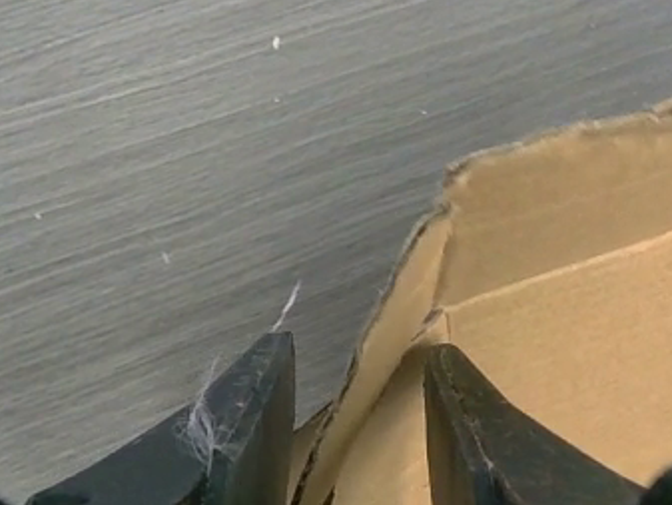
[request] Judging from the image, how far is the spot at x=54, y=30 from the spot at x=351, y=180, in inches?
[reply] A string stretched from the spot at x=54, y=30 to the spot at x=351, y=180 would measure 5.8 in.
[request] Need depth of the spot at x=124, y=222 from the camera. In inches, please.
[reply] From the viewpoint of this photo, the spot at x=124, y=222 is 13.3 in away.
[request] If I'm looking through this camera, how far away is the spot at x=54, y=30, in inches?
[reply] From the lens, the spot at x=54, y=30 is about 13.8 in away.
[request] Are the camera and the spot at x=334, y=334 separated by more than 7.3 in? Yes or no?
[reply] yes
[request] Give the depth of the spot at x=102, y=118 relative to the camera. In inches, please.
[reply] From the lens, the spot at x=102, y=118 is about 13.6 in away.
